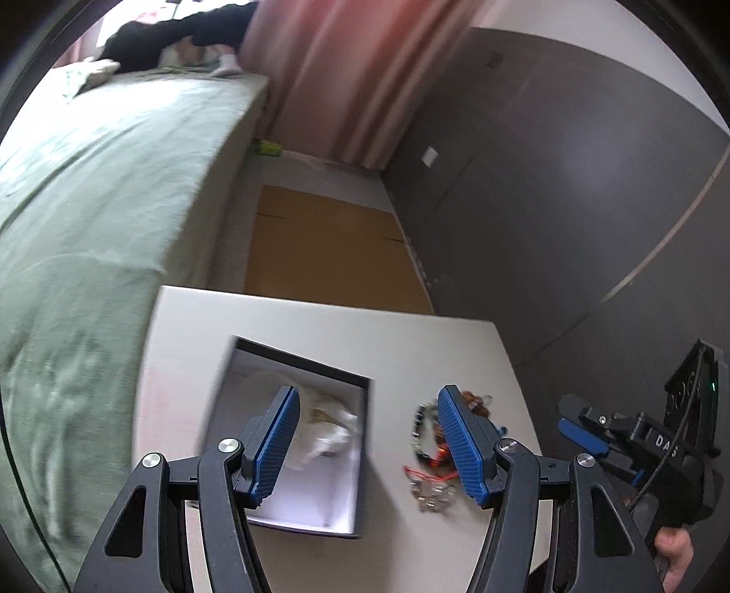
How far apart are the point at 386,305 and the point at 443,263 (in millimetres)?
282

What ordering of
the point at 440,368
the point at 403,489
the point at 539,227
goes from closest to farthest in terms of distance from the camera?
the point at 403,489
the point at 440,368
the point at 539,227

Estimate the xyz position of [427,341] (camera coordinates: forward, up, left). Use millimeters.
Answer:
(323, -30, -71)

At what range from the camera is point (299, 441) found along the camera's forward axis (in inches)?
7.18

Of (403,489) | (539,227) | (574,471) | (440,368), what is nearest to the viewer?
(574,471)

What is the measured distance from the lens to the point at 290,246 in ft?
3.091

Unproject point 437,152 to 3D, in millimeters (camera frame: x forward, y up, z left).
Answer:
(1082, 738, -319)

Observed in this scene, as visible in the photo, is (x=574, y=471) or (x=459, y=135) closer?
(x=574, y=471)

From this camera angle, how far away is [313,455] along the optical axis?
0.582 ft

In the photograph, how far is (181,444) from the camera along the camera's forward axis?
0.157 metres

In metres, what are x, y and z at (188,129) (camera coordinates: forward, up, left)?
(0.401, 0.392, 0.375)

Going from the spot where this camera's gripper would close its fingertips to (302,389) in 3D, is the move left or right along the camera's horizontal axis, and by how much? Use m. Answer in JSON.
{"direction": "left", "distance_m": 0.047}

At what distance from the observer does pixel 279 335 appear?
0.249 meters

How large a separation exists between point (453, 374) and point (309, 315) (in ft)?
0.577

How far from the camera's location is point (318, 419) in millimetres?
191

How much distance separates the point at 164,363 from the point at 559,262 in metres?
0.801

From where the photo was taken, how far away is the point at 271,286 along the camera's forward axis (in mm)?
815

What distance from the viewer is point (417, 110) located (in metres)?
1.218

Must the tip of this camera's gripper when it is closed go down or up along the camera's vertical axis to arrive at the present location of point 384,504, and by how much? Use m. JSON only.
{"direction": "down", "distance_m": 0.122}

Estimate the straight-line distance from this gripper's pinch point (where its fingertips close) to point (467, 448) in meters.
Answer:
0.061

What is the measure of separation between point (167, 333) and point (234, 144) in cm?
59.9

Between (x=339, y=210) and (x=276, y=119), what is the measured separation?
2.141 feet

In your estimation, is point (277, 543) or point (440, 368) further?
point (440, 368)

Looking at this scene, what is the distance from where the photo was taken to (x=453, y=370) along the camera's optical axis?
12.37 inches

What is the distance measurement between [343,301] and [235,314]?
0.662 metres

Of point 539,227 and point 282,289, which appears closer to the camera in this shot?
point 539,227

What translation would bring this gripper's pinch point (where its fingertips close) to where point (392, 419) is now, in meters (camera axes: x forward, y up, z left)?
(0.118, -0.061, -0.024)
